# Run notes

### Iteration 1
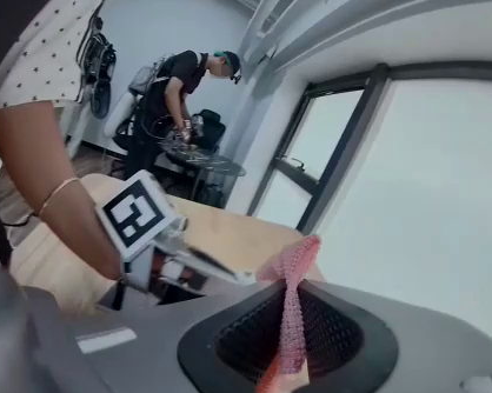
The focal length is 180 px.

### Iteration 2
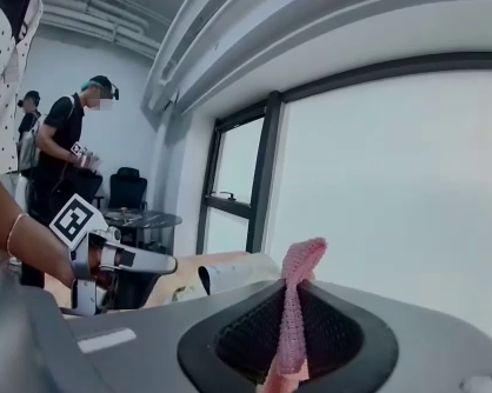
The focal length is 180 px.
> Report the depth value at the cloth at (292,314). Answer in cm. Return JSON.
{"answer_cm": 8.8}
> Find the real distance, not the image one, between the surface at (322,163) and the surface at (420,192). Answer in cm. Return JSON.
{"answer_cm": 53.8}
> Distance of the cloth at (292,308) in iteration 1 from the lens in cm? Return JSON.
{"answer_cm": 8.9}
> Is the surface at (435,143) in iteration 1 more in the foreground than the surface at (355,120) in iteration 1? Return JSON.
{"answer": true}
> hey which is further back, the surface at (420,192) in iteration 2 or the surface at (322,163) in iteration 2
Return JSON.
{"answer": "surface at (322,163) in iteration 2"}
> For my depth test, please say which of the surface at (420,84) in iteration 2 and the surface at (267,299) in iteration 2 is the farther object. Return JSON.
{"answer": "surface at (420,84) in iteration 2"}
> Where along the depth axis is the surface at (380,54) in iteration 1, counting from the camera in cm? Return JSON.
{"answer_cm": 63.4}
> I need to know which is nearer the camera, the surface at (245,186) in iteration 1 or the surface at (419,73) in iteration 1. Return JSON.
{"answer": "surface at (419,73) in iteration 1"}
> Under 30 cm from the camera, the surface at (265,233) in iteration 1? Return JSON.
{"answer": false}
